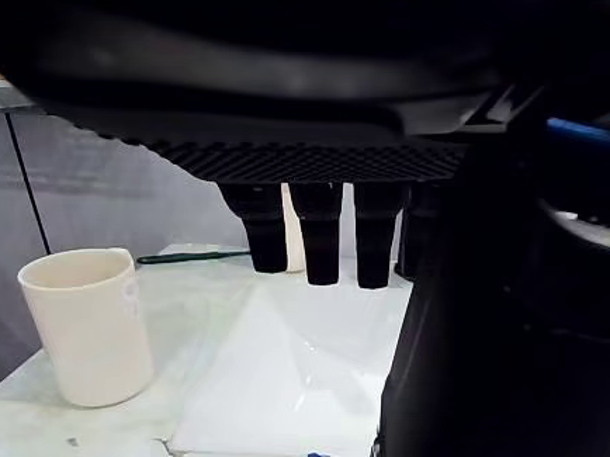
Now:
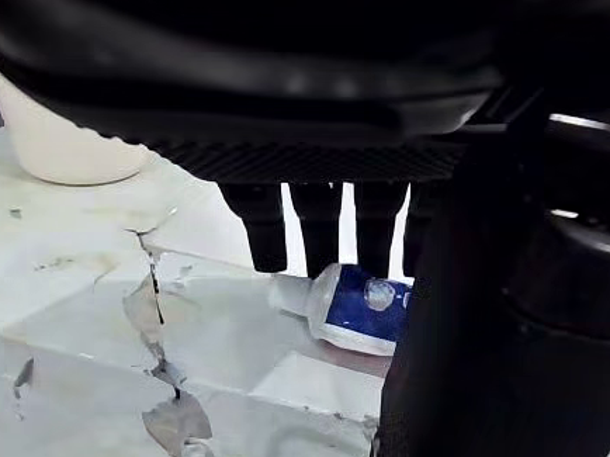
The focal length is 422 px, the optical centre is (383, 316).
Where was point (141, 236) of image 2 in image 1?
[166, 444]
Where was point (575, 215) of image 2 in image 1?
on the gripper
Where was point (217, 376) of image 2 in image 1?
out of view
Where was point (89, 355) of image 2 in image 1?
out of view
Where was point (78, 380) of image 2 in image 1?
out of view
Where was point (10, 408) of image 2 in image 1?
out of view
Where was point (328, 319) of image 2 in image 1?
out of view
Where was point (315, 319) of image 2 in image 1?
out of view
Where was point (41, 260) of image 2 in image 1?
out of view
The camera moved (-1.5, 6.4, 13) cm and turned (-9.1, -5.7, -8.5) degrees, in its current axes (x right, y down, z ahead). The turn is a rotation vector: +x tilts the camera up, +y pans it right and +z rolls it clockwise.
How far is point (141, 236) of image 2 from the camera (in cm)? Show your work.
Same point in image 1: (166, 444)
Lens distortion: small
With the camera's turn undone = (166, 444) rotated by (9.1, 5.7, 8.5) degrees = (211, 342)
Disparity in y = 342 - 236 = 106 px
Pixels from centre = 342 - 316 = 26 px
Depth = (focal length * move down - pixels from centre * move ahead) / disparity = (422 * 6.4 - 26 * 13) / 106 = (2700.8 - 338) / 106 = 2362.8 / 106 = 22.3 cm
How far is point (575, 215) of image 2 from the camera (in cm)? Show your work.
Same point in image 1: it moves with the camera, so can't triangulate
Estimated depth: about 5.1 cm
